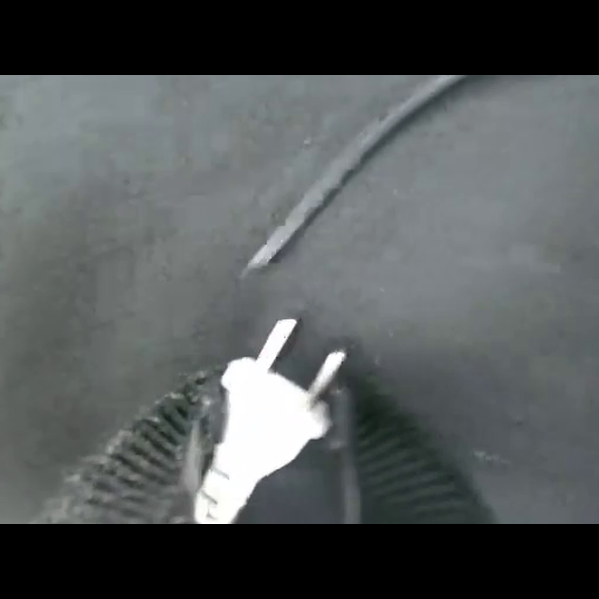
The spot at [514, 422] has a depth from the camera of 127 mm.
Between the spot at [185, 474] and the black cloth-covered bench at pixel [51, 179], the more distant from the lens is the black cloth-covered bench at pixel [51, 179].
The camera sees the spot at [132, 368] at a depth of 124 mm.
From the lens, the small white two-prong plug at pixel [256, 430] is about 124 mm away.
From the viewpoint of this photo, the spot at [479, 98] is 103 mm away.
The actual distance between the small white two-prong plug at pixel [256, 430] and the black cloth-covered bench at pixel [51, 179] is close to 71 mm.
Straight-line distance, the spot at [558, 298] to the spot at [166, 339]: 86 mm.
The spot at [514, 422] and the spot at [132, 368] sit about 90 mm from each other.
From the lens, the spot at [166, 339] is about 121 mm away.
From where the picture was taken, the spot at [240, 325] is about 119 mm away.
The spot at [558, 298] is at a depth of 116 mm.
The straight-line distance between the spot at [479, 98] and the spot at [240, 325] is 66 mm.
